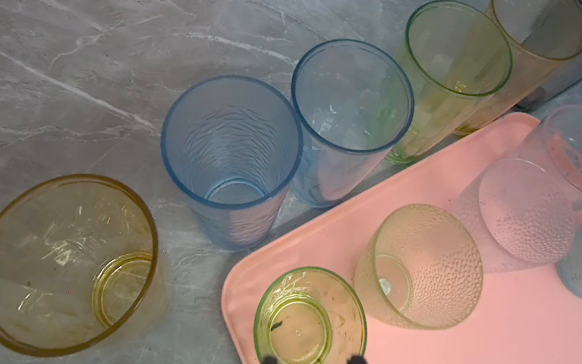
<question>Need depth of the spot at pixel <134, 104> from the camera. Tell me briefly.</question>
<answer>It's about 39.4 cm away.</answer>
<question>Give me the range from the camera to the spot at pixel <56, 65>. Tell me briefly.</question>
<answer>Around 40.0 cm.</answer>
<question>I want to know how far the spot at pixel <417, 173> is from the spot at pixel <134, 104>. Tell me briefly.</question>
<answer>Estimated: 28.6 cm.</answer>
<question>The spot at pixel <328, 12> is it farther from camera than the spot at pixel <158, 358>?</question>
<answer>yes</answer>
